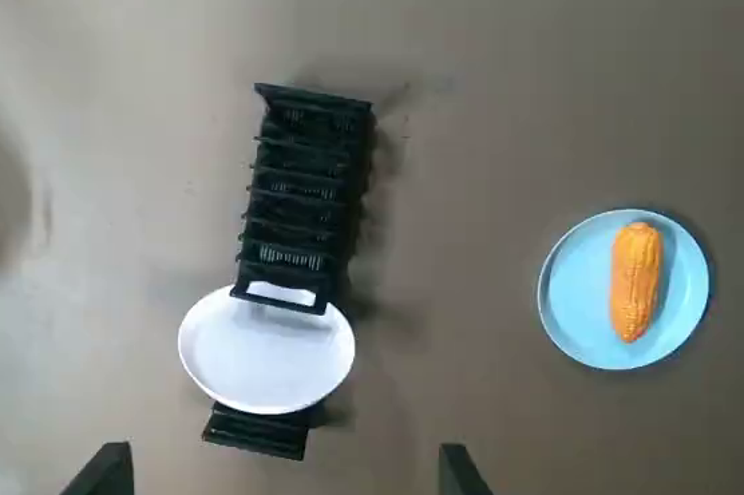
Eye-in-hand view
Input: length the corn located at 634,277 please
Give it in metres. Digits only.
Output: 0.136
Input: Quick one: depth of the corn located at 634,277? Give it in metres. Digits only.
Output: 0.564
